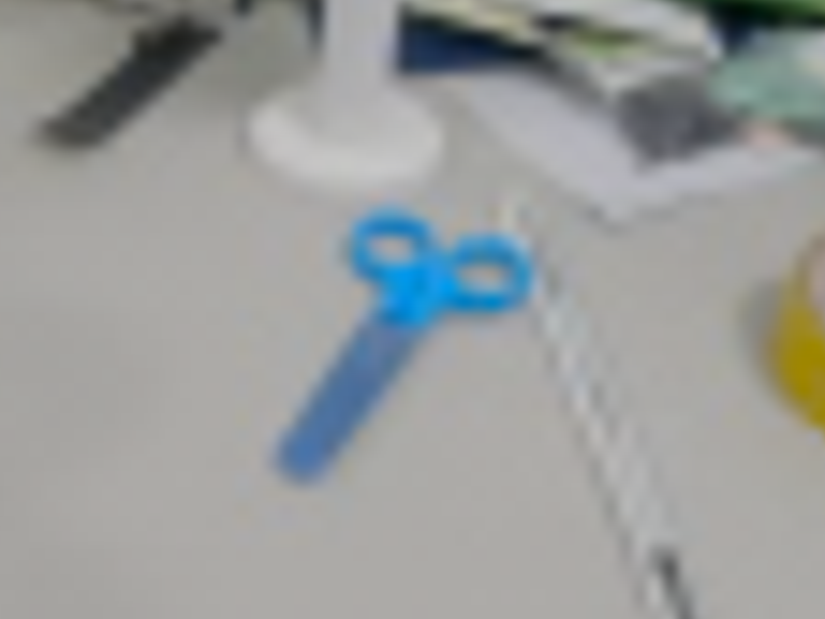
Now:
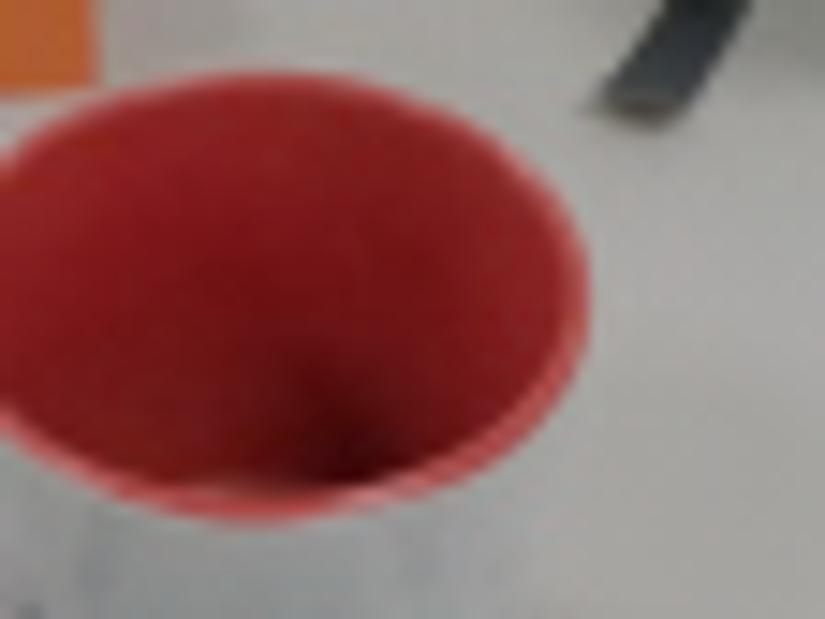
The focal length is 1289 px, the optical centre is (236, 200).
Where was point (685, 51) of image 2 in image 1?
[128, 93]
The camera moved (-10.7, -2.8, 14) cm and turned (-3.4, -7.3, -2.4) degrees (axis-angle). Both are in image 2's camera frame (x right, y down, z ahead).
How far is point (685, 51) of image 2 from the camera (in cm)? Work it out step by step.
Same point in image 1: (128, 93)
Lens distortion: too large to triangulate
Depth by eye ≈ 35.2 cm
